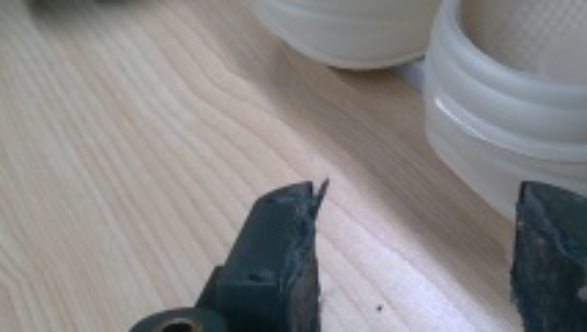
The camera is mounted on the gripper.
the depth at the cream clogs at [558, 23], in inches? Somewhere near 6.8 in.
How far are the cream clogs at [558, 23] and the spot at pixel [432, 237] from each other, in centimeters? My estimate is 7.6 cm.
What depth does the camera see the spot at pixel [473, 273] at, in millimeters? Approximately 177 mm.
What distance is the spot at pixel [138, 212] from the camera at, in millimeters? 231 mm from the camera.
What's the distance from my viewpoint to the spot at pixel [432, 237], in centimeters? The spot at pixel [432, 237] sits about 18.9 cm away.
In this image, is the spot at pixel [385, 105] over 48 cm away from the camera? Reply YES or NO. NO
